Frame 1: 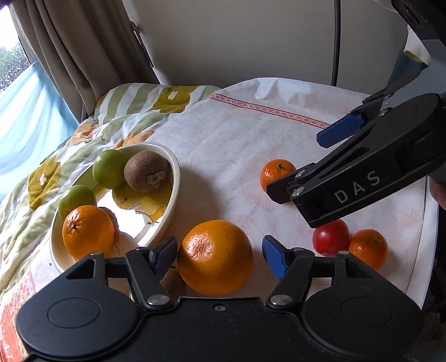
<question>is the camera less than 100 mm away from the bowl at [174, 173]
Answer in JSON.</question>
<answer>{"value": false}</answer>
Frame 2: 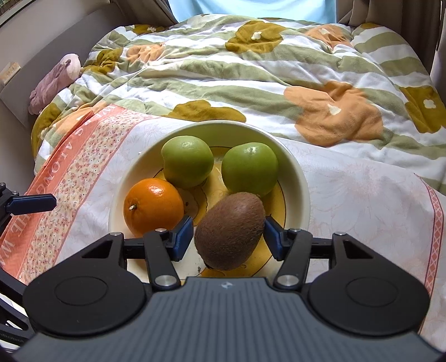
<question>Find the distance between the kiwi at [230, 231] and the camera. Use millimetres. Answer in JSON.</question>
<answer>{"value_mm": 119}</answer>
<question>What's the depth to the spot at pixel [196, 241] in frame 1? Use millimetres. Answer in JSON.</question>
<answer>{"value_mm": 136}</answer>
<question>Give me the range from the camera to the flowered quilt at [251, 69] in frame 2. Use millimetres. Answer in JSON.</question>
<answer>{"value_mm": 624}</answer>
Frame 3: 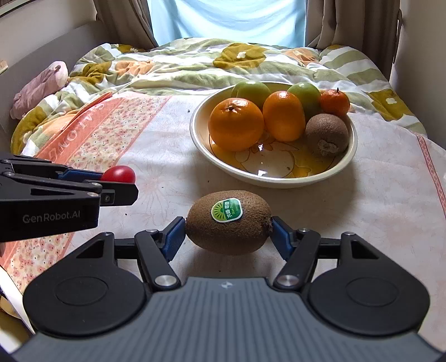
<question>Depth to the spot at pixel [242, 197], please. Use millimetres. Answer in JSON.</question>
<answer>{"value_mm": 131}</answer>
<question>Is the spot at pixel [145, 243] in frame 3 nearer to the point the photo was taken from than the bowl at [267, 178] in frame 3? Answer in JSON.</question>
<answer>{"value": true}</answer>
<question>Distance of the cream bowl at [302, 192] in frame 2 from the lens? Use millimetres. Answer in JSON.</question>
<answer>{"value_mm": 168}</answer>
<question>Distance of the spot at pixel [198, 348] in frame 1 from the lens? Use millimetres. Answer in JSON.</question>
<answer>{"value_mm": 42}</answer>
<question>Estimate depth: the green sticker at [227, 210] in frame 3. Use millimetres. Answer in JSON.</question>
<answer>{"value_mm": 123}</answer>
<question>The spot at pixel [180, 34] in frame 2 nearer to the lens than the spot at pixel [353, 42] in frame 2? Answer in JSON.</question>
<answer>{"value": false}</answer>
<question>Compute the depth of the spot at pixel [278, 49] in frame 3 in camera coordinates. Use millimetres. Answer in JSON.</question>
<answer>{"value_mm": 1003}</answer>
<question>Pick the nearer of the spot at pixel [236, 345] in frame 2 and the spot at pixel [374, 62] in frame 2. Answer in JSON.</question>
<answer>{"value": "spot at pixel [236, 345] in frame 2"}</answer>
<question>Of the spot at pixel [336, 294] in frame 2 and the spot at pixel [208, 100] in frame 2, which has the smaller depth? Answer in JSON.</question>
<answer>{"value": "spot at pixel [336, 294] in frame 2"}</answer>
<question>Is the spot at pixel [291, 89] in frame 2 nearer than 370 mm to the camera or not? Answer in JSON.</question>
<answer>{"value": false}</answer>
